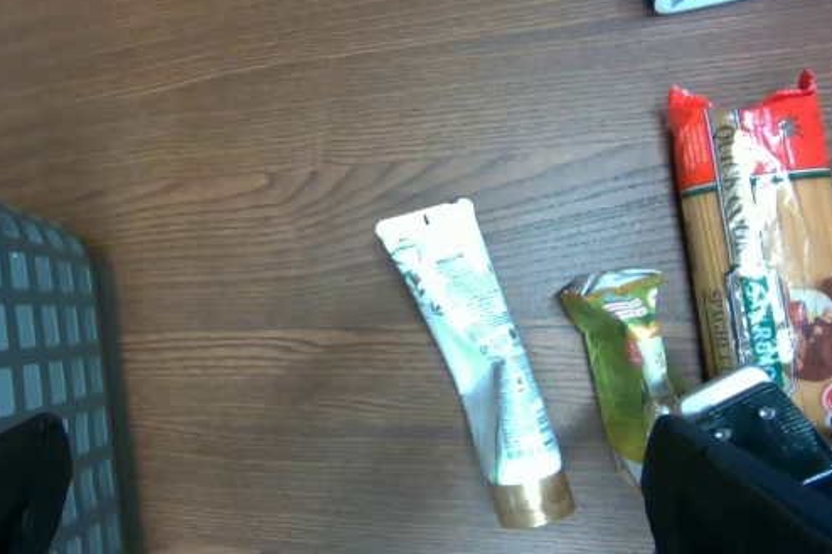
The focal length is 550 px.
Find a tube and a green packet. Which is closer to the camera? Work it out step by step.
Tube: at (433, 239), depth ≈ 37.3 cm
Green packet: at (608, 298), depth ≈ 32.2 cm
Comparison: 32.2 < 37.3
Answer: green packet
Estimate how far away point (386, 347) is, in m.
0.400
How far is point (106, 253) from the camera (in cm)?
45.8
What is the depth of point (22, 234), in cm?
34.5
